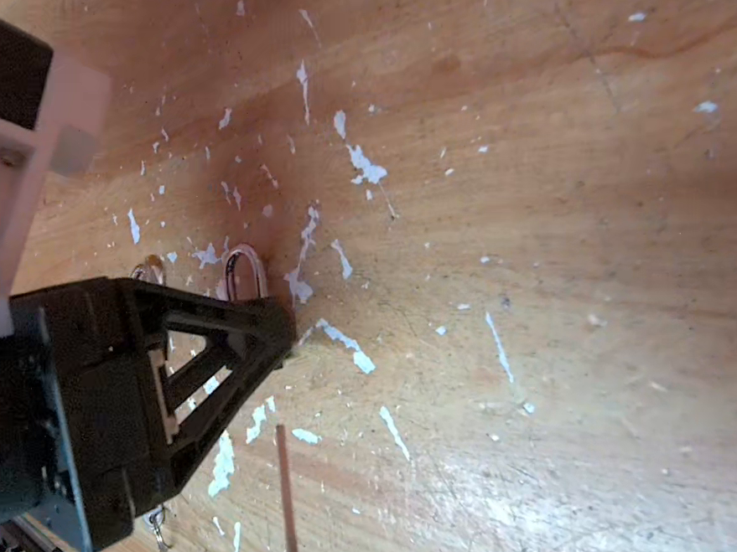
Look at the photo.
1. Check whether the distance from the camera to pixel (718, 317) is below 0.06 m. Yes or no?
no
2. So how far away from us is pixel (123, 506) in this picture? Answer in m.
0.144 m
3. Which is the far one, pixel (501, 352) or pixel (56, 385)?
pixel (501, 352)
